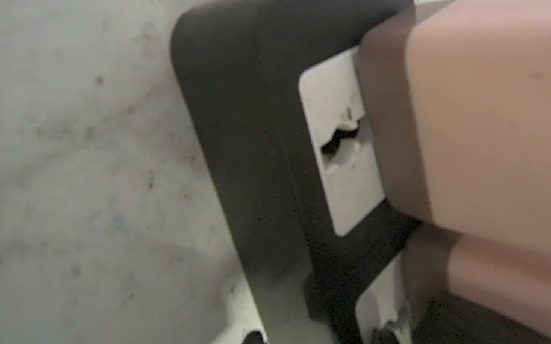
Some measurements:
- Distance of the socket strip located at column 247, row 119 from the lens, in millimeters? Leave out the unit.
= 79
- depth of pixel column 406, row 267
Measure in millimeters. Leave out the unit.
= 100
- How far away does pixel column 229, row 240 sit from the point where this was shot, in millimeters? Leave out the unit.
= 108
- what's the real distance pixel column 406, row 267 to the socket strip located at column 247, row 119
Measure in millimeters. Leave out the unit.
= 54
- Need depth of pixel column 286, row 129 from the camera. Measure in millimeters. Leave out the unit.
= 75
